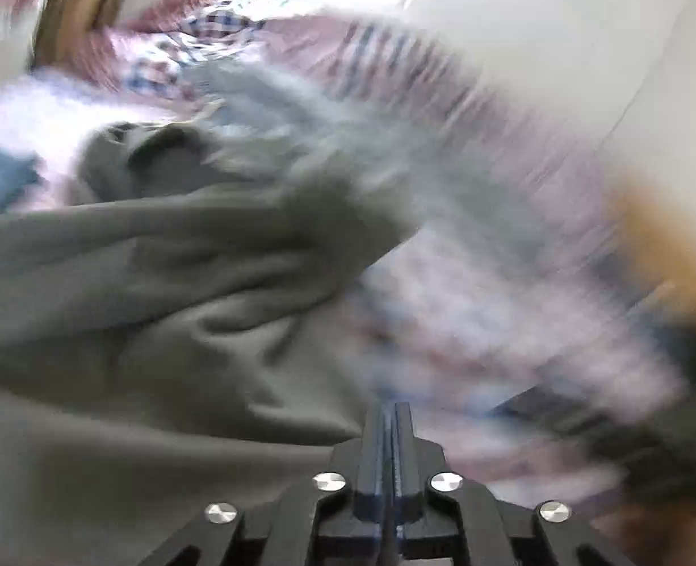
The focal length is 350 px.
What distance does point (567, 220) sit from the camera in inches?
32.33

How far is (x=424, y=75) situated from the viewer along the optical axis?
0.844 meters

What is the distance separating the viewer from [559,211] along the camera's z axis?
0.838 m

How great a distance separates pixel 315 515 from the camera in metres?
0.060

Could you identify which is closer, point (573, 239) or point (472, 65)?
point (573, 239)

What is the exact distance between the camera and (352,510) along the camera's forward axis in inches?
2.61

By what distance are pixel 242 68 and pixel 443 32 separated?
38.72 inches

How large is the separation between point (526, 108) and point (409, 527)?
5.435 ft

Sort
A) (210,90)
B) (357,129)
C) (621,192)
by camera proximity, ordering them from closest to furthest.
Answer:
(210,90) < (357,129) < (621,192)

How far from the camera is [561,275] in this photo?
822 mm

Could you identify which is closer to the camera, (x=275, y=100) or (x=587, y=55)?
(x=275, y=100)

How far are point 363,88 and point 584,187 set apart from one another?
2.212 feet

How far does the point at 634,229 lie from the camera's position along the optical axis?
1.040 meters

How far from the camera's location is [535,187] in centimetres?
89.6

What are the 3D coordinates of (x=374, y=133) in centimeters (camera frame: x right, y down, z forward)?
(4.9, -31.9, 69.3)

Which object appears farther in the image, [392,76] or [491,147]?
[491,147]

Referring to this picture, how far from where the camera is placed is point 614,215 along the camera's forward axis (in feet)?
3.752

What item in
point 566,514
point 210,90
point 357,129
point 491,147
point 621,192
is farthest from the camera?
point 621,192

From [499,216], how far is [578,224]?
0.984 feet

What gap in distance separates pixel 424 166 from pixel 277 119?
34.5 centimetres

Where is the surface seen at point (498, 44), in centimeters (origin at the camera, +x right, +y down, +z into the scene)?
(57.4, -100.9, 109.9)

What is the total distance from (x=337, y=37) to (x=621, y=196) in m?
1.270

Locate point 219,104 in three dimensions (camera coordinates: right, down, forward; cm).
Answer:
(-21.4, -29.5, 49.2)
